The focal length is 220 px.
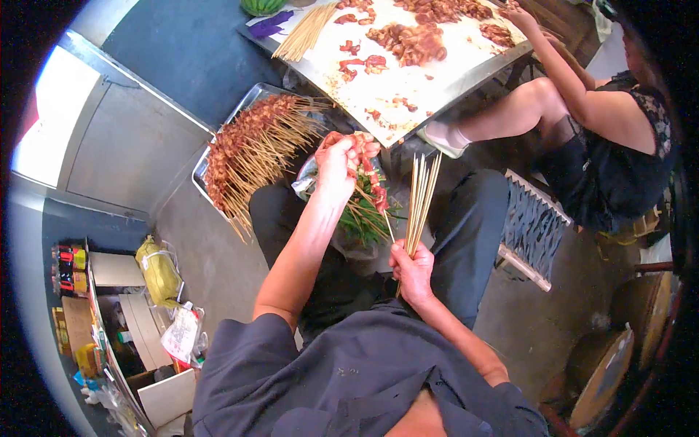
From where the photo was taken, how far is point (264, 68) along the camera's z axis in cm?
75.6

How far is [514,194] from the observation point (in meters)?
0.508

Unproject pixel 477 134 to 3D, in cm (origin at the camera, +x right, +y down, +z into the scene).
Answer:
(39.4, -27.2, 56.0)

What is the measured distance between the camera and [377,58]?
14.67 inches

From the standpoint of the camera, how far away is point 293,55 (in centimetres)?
42.9

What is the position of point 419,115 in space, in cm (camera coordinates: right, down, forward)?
(12.9, -19.7, 35.6)

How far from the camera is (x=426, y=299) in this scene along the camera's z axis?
36.2 cm

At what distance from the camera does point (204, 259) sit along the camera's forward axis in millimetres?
1012

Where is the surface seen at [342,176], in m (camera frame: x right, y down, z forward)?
(-0.009, -0.075, 0.345)

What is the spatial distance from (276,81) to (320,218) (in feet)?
2.741

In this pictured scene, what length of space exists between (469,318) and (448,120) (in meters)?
0.581

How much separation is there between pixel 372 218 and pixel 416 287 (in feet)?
0.852

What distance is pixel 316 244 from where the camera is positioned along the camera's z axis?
13.83 inches

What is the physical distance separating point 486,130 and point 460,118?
0.307 ft

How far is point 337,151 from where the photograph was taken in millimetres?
333

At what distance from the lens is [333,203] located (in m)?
0.348
